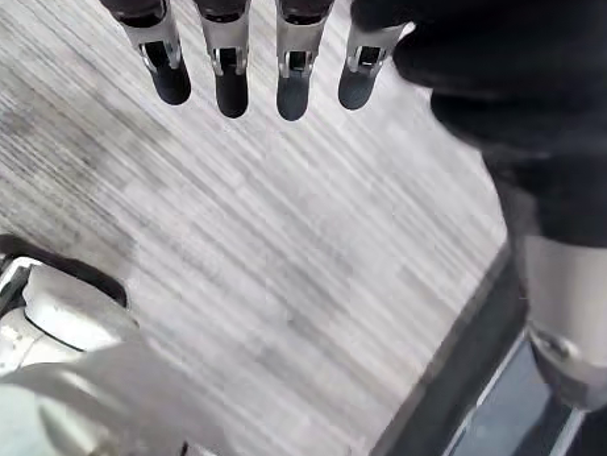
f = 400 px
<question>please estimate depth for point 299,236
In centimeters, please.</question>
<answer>61.1</answer>
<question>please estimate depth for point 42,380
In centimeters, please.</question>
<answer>18.3</answer>
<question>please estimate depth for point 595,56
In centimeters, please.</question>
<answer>5.5</answer>
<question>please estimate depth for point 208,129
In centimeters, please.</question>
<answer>55.4</answer>
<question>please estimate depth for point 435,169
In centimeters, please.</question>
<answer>69.9</answer>
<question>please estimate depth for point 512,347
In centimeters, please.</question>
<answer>59.1</answer>
